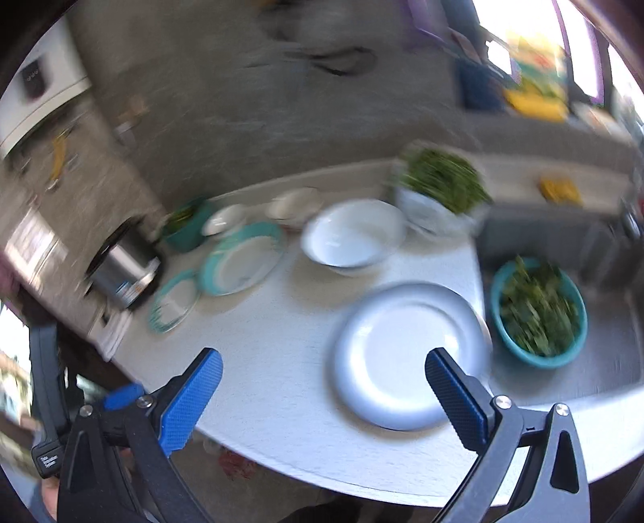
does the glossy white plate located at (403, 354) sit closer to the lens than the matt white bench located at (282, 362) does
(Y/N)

Y

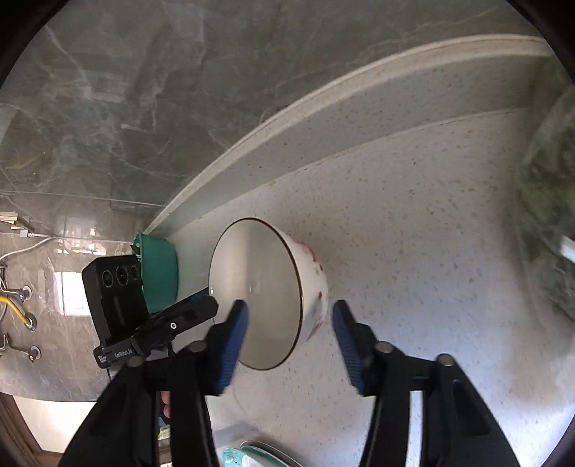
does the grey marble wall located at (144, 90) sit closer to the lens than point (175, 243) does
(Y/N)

Y

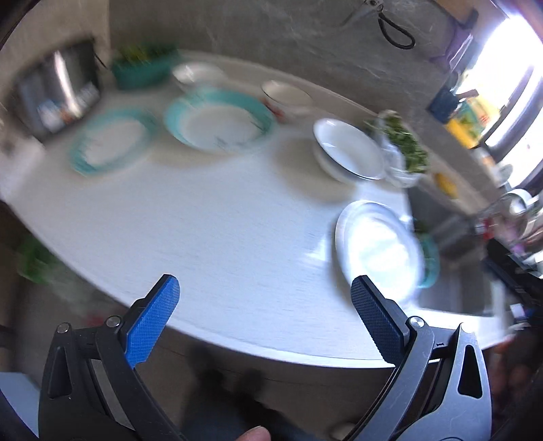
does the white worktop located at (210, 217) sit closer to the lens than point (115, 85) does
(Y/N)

Y

